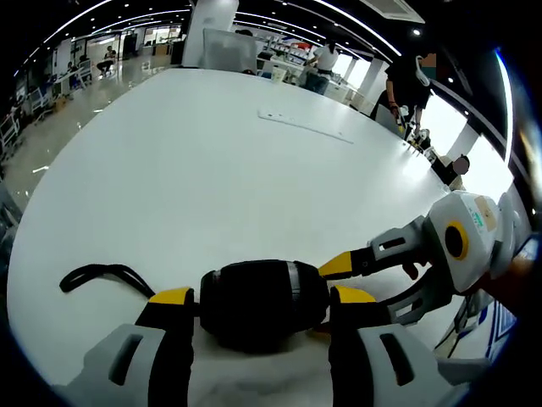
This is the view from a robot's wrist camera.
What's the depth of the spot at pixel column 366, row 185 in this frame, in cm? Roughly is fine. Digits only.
35

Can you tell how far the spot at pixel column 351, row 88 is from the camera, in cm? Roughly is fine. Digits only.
400

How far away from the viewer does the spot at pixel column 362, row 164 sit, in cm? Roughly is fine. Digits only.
42

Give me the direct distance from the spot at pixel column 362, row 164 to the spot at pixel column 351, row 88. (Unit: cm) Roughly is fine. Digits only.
539

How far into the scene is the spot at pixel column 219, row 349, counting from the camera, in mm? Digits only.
116

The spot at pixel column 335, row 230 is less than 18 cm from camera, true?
No

